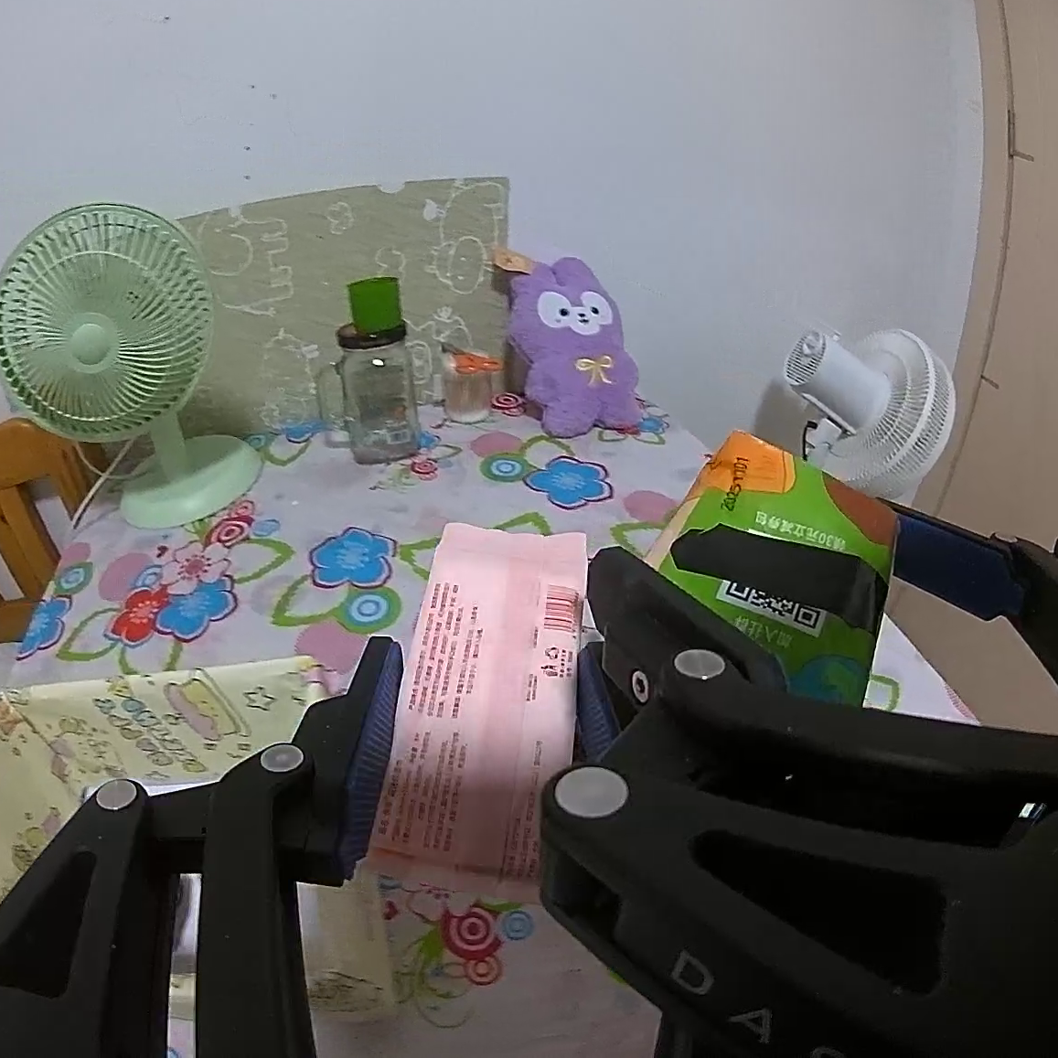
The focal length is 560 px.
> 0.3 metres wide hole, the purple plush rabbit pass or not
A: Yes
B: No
A
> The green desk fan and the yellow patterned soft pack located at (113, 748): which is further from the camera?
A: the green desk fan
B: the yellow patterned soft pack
A
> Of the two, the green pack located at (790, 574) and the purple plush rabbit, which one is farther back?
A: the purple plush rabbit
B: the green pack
A
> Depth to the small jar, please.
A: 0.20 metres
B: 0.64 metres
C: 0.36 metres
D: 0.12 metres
B
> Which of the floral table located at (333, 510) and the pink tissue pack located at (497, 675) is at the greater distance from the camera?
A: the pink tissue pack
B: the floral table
B
